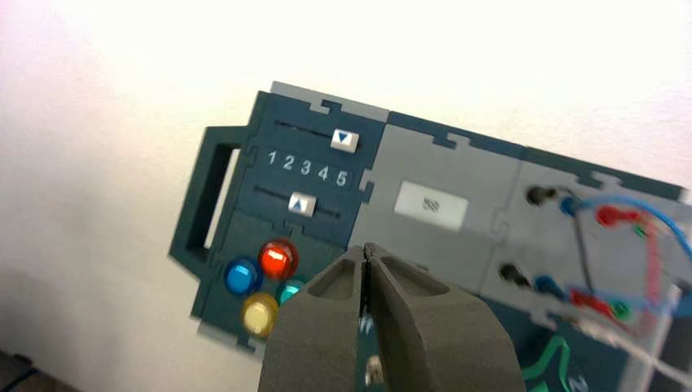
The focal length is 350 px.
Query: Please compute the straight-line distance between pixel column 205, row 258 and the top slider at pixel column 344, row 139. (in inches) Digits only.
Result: 6.1
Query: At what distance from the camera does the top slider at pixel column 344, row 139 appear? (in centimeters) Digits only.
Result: 24.9
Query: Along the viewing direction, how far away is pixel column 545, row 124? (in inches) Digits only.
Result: 12.3
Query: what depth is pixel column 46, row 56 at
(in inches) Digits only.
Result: 17.2
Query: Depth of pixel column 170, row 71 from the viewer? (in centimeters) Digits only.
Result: 39.7
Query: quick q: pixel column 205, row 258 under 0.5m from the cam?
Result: yep
